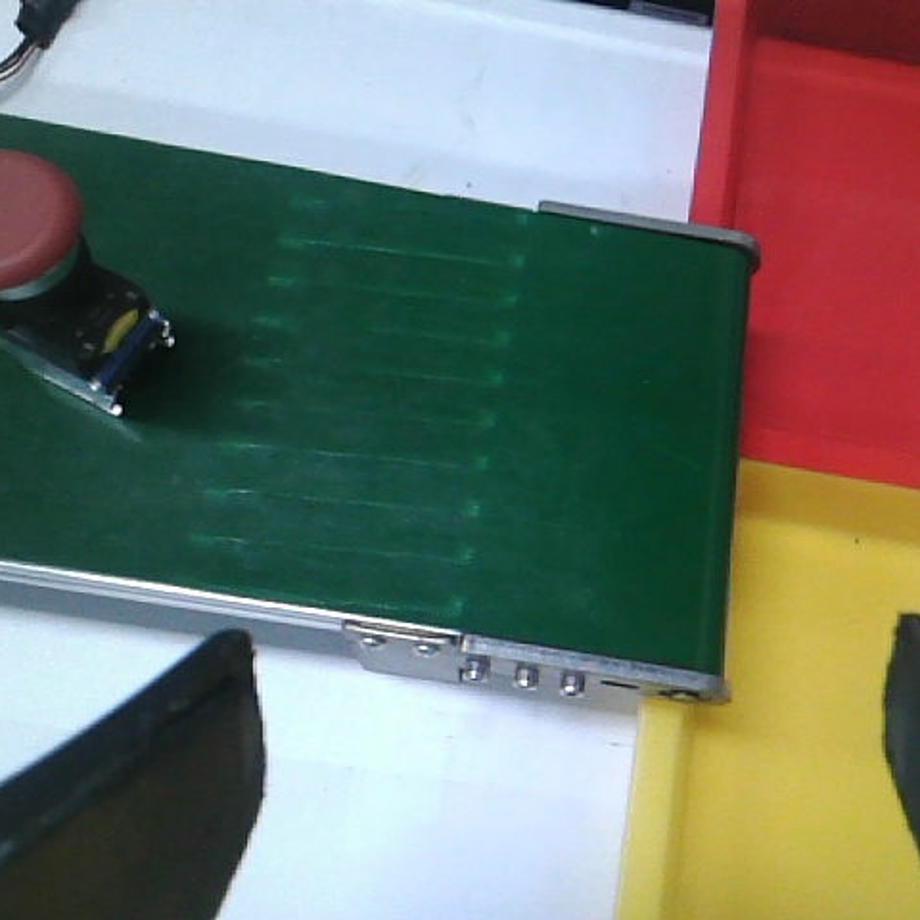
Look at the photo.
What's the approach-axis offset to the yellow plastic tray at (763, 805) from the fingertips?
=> The forward offset of the yellow plastic tray at (763, 805) from the gripper's fingertips along the gripper's axis is 0.162 metres.
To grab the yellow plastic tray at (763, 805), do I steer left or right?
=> The lateral correction needed for the yellow plastic tray at (763, 805) is to the right.
